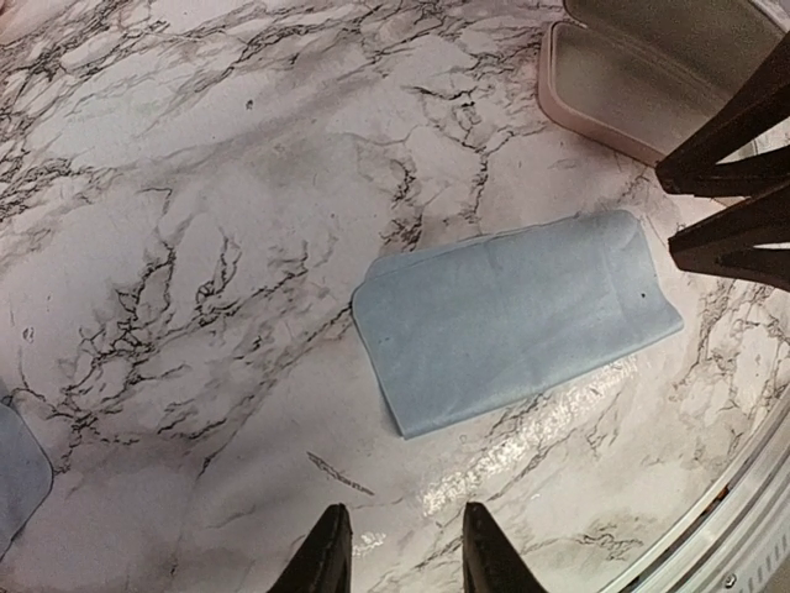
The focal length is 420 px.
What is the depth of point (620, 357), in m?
0.170
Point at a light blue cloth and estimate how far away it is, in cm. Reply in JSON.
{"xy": [478, 324], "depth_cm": 16.2}
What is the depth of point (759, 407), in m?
0.182
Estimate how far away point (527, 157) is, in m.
0.178
